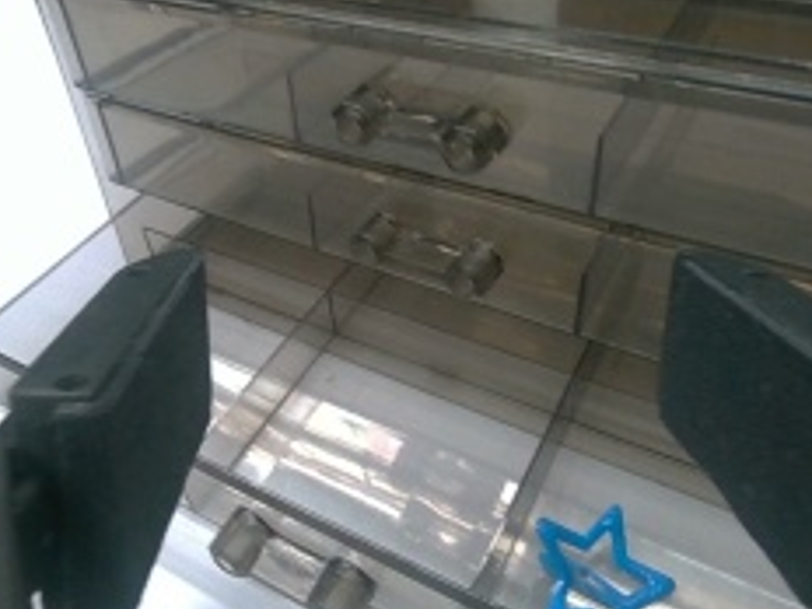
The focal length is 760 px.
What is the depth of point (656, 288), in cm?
15.3
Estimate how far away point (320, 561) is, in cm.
15.3
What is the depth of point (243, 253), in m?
0.224
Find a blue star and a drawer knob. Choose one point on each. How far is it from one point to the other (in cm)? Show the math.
Blue star: pixel (572, 575), depth ≈ 15.8 cm
Drawer knob: pixel (470, 138), depth ≈ 14.6 cm
Gap in the image plane ≈ 9.2 cm
Depth gap = 15.8 − 14.6 = 1.2 cm
Total distance = √(gap in the image plane² + depth gap²) = √(9.2² + 1.2²) = 9.3 cm
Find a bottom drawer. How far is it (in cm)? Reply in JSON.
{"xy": [428, 421], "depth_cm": 20.1}
